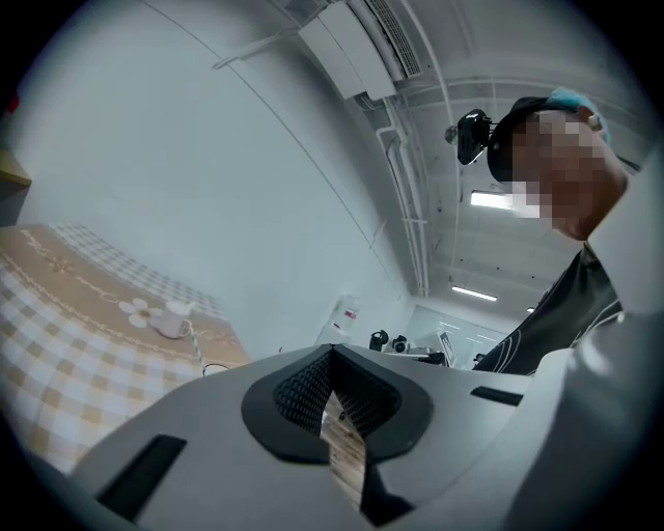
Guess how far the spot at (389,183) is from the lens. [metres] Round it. 2.4 meters
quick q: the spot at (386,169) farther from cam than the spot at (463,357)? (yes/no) no
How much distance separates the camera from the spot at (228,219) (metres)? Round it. 0.9 meters
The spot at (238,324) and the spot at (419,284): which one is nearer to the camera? the spot at (238,324)
